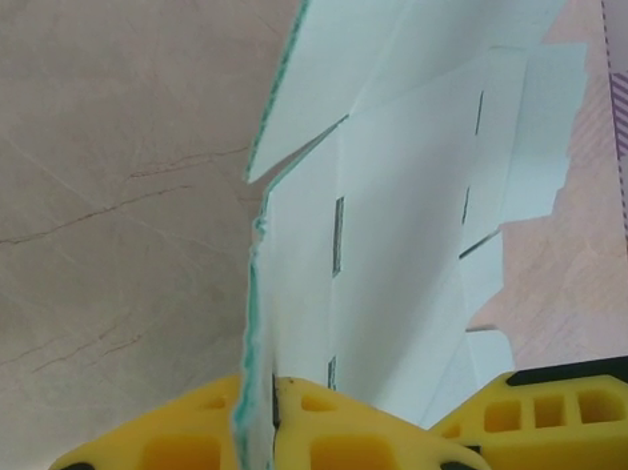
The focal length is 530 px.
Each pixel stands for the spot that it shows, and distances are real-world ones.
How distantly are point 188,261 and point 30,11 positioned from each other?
80 millimetres

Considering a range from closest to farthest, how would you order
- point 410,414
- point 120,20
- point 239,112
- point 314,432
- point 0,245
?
point 314,432
point 0,245
point 120,20
point 239,112
point 410,414

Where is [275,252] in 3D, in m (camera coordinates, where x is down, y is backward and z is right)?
(0.003, -0.094, -0.007)

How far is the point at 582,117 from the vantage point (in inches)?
17.58

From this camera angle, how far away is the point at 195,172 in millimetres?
158

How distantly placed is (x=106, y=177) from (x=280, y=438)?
0.308ft

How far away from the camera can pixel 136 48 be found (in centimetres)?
14.3

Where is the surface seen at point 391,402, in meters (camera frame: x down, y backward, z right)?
(0.068, -0.219, 0.031)

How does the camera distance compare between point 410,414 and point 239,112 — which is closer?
point 239,112

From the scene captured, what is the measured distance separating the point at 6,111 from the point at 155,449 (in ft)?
0.300

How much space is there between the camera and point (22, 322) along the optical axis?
120 millimetres

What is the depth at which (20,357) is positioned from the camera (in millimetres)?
119

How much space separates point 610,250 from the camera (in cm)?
49.1

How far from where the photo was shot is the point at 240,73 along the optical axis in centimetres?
17.2

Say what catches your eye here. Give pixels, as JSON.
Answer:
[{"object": "card", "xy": [416, 155]}]

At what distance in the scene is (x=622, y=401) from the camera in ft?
0.455

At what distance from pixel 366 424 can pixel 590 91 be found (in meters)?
0.477

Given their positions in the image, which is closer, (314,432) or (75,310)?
(314,432)
